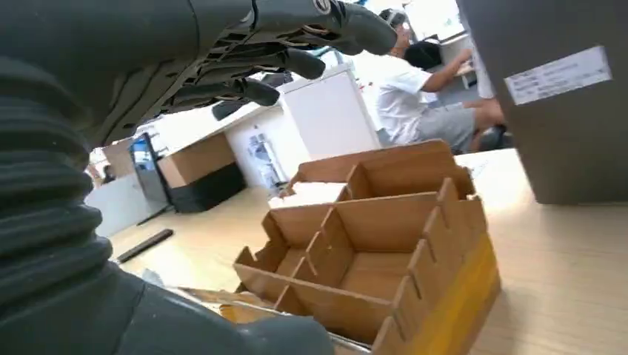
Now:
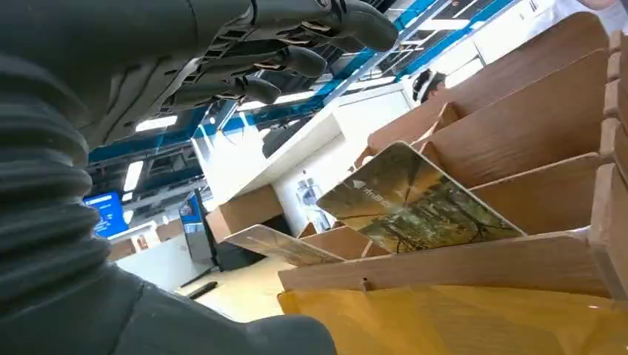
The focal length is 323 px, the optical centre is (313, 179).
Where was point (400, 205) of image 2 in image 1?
hidden
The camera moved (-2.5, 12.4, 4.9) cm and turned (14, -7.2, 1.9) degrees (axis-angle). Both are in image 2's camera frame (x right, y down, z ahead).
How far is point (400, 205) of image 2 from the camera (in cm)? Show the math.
In image 1: hidden, so can't triangulate
Depth by eye ≈ 12.1 cm
